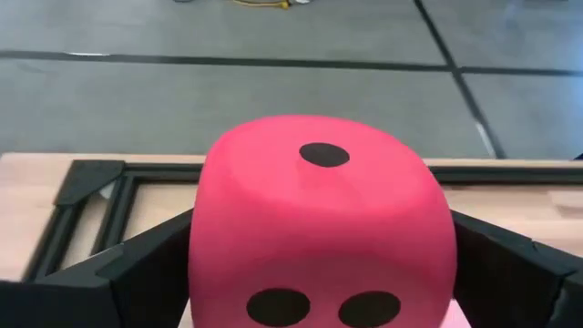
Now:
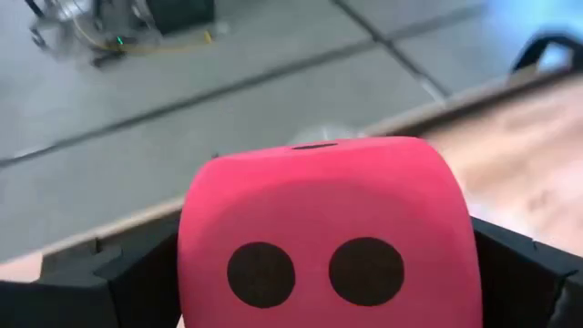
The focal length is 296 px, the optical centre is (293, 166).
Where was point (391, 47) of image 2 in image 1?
[459, 79]
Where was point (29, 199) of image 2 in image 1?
[72, 97]
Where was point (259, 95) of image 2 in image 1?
[312, 78]
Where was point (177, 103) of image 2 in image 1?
[233, 58]
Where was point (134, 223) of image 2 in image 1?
[161, 161]
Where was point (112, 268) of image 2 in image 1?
on the gripper
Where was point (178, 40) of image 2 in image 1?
out of view
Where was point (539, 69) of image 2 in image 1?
out of view
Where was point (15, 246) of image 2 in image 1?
[47, 134]
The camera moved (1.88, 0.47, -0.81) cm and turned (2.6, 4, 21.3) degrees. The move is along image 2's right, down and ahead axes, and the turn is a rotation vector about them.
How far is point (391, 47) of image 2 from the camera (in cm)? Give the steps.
Same point in image 1: (459, 79)
Lens distortion: small
Corrected for the turn = (459, 79) rotated by (-2.6, -4, -21.3) degrees = (393, 48)
Parallax in x = 393 − 391 = 2 px, too small to triangulate
Estimated depth ≈ 203.6 cm
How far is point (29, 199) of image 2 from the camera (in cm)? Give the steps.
Same point in image 1: (72, 97)
Lens distortion: small
Corrected for the turn = (72, 97) rotated by (-2.6, -4, -21.3) degrees = (31, 200)
Parallax in x = 31 − 29 = 2 px, too small to triangulate
Estimated depth ≈ 150.6 cm
